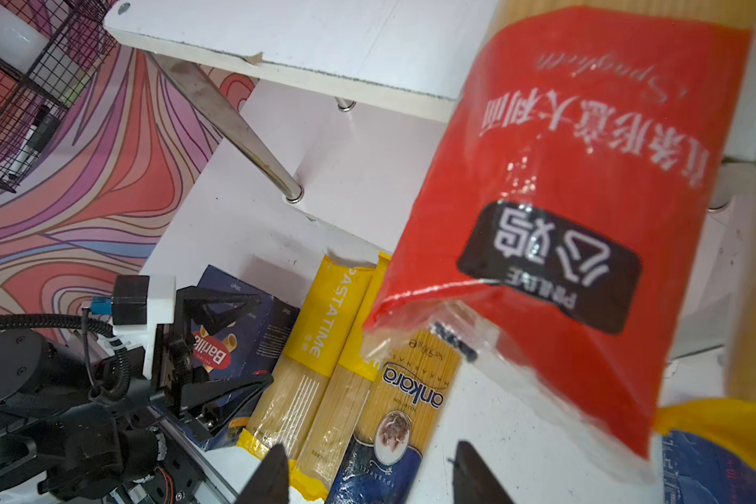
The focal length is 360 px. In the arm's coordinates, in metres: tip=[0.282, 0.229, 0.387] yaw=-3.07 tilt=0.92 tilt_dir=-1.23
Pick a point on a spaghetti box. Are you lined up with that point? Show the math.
Spaghetti box: at (720, 502)
Going straight down, the gripper lands at: (385, 454)
Gap right in the image ≈ 0.213 m
Gap up in the image ≈ -0.050 m
Image right, in the arm's axes = (cos(yaw), sin(yaw)) = (cos(-3.07), sin(-3.07)) = (-0.997, -0.072)
Image up, in the arm's axes = (-sin(yaw), cos(yaw)) = (0.072, -0.997)
Move = gap right * image right + gap up * image up = 0.213 * (-0.997, -0.072) + (-0.050) * (0.072, -0.997) = (-0.216, 0.035) m
Goal = tip + move = (0.282, 0.229) + (-0.216, 0.035) = (0.066, 0.264) m
Distance to move = sqrt((-0.216)^2 + 0.035^2) = 0.219 m
Lined up (within 0.02 m)? 0.219 >= 0.02, so no
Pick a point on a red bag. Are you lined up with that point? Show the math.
Red bag: at (552, 228)
Going straight down, the gripper lands at: (385, 454)
Gap right in the image ≈ 0.055 m
Gap up in the image ≈ 0.050 m
Image right, in the arm's axes = (cos(yaw), sin(yaw)) = (cos(-3.07), sin(-3.07)) = (-0.997, -0.072)
Image up, in the arm's axes = (-sin(yaw), cos(yaw)) = (0.072, -0.997)
Move = gap right * image right + gap up * image up = 0.055 * (-0.997, -0.072) + 0.050 * (0.072, -0.997) = (-0.051, -0.054) m
Goal = tip + move = (0.282, 0.229) + (-0.051, -0.054) = (0.231, 0.175) m
Distance to move = sqrt((-0.051)^2 + (-0.054)^2) = 0.074 m
Lined up (within 0.02 m)? 0.074 >= 0.02, so no
